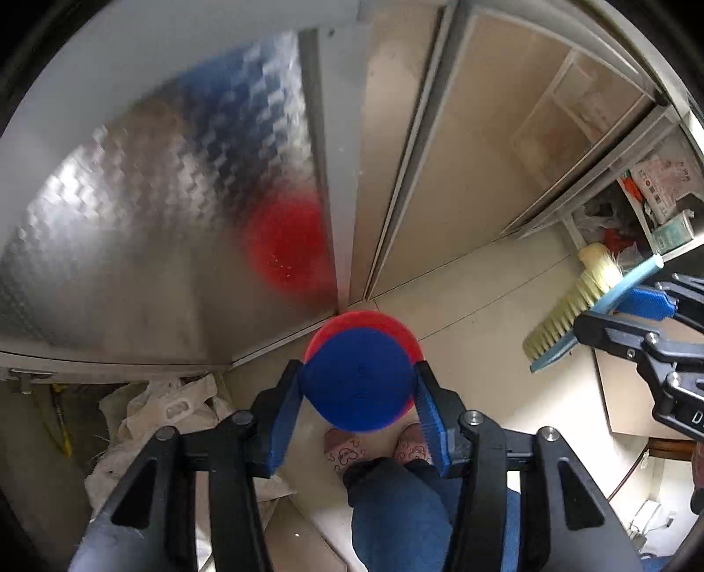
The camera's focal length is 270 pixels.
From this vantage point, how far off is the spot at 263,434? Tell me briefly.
The spot at 263,434 sits 7.0cm from the camera.
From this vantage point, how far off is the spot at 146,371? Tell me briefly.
The spot at 146,371 sits 29.2cm from the camera.
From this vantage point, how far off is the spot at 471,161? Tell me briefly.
The spot at 471,161 sits 18.4cm from the camera.
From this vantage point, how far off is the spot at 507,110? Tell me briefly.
The spot at 507,110 sits 12.5cm from the camera.
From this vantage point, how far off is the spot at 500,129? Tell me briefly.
The spot at 500,129 sits 14.8cm from the camera.
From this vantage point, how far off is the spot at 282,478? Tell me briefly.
The spot at 282,478 sits 57.1cm from the camera.
